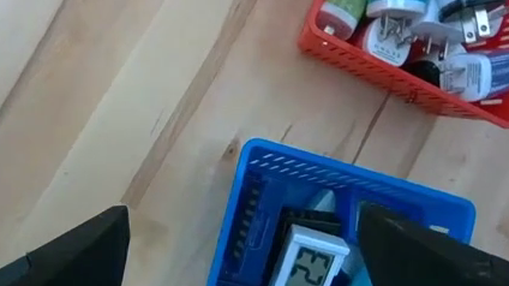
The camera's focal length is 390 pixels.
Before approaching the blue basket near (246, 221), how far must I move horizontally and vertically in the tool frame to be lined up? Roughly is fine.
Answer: Move 1 cm right and 6 cm down.
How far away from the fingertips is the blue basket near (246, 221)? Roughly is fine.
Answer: The gap is 11 cm.
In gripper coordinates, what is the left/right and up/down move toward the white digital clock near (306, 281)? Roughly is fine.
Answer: It's 5 cm right and 10 cm down.
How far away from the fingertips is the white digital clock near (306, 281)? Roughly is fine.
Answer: The gap is 15 cm.
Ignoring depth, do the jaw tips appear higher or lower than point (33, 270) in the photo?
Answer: In the photo, the jaw tips appear higher than point (33, 270).
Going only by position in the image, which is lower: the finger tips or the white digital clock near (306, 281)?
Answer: In the image, the white digital clock near (306, 281) appears lower than the finger tips.
